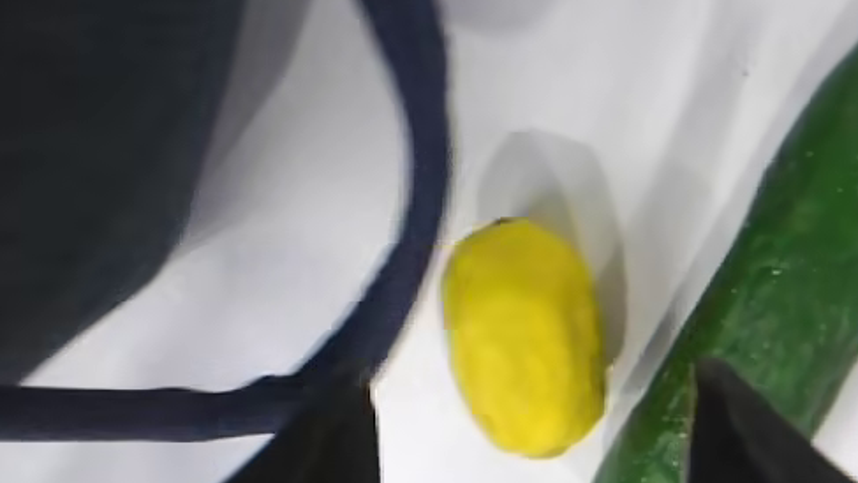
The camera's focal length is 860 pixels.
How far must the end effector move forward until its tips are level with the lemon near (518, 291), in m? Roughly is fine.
0.14 m
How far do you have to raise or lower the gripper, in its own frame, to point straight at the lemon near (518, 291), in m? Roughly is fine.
down: 0.05 m
